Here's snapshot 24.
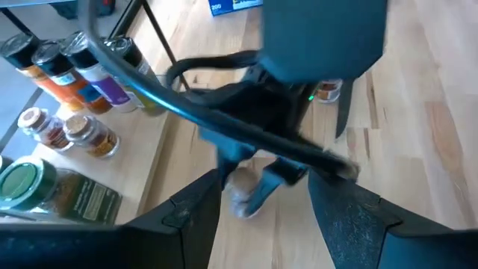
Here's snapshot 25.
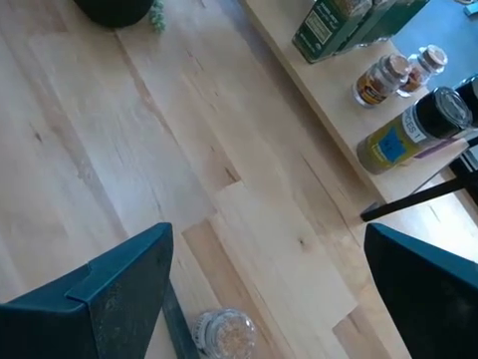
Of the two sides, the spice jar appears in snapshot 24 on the left.
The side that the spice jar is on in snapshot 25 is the right.
